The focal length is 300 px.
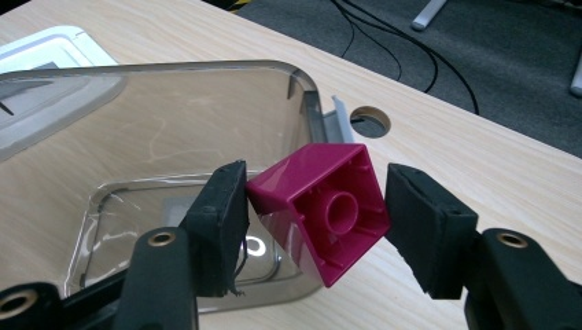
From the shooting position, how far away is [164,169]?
0.307 m

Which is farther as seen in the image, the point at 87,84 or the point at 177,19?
the point at 177,19

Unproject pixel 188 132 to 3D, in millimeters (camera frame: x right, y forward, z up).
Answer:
(-91, 267, 29)

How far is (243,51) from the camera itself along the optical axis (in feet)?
1.386

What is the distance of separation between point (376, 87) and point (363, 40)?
1.212 metres

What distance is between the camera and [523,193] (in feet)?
1.047

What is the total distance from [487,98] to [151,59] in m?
1.379

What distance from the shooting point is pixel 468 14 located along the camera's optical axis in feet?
5.306

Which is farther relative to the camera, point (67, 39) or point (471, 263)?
point (67, 39)

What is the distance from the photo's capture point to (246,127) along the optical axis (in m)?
0.267

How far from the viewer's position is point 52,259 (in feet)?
0.875

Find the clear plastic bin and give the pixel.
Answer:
(172, 76)

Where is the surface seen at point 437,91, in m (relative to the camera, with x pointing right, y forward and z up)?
(0.643, 1.302, 0.321)

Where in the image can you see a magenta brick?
[323,209]

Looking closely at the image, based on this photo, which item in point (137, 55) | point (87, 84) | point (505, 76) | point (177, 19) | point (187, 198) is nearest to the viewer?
point (87, 84)

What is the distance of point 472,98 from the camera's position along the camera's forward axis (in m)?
1.286

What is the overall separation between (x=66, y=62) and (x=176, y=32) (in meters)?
0.150

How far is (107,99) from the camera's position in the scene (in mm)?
225

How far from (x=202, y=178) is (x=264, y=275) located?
4.68 inches
